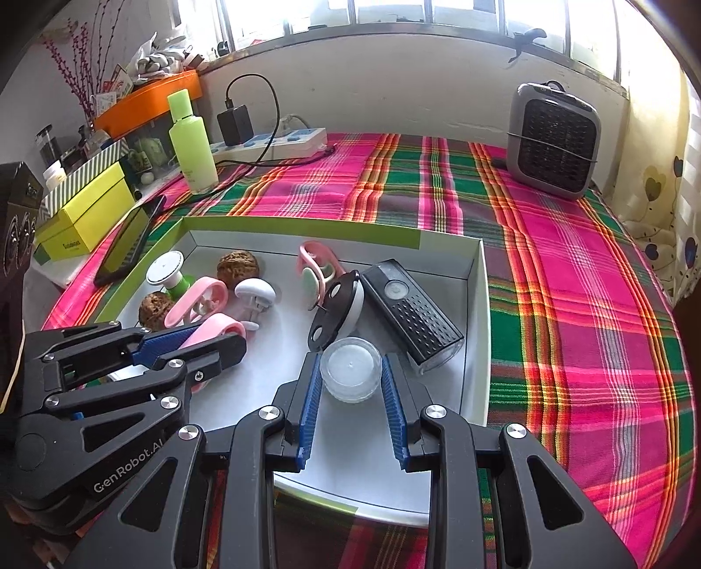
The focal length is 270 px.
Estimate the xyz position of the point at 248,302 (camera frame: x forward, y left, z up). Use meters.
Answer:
(0.155, 0.060, -0.005)

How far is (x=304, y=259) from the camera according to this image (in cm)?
16.2

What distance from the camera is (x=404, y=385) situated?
0.304ft

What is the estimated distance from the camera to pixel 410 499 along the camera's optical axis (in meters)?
0.091

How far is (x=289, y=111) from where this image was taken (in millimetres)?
468

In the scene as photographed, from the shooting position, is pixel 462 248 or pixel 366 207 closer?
pixel 462 248

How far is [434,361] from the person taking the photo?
12.0cm

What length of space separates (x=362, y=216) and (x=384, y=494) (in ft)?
0.676

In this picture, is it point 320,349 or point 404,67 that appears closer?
point 320,349

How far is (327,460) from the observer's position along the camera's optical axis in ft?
0.352

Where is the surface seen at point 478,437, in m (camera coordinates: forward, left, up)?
(0.069, -0.041, -0.045)

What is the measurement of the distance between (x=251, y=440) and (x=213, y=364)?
0.060 m

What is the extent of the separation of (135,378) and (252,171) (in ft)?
1.095

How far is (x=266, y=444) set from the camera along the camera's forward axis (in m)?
0.068

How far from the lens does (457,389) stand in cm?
12.2

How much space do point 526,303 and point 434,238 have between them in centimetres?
7.8

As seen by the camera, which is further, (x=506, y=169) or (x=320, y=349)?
(x=506, y=169)
